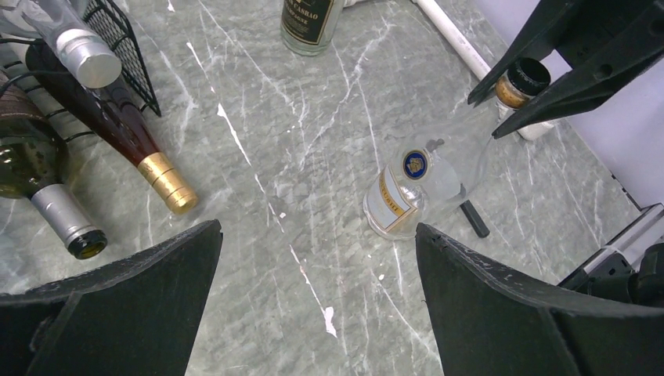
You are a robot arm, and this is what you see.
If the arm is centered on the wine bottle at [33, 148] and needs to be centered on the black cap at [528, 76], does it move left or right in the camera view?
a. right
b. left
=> a.
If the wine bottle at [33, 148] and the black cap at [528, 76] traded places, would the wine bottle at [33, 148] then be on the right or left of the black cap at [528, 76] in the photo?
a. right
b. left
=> a.
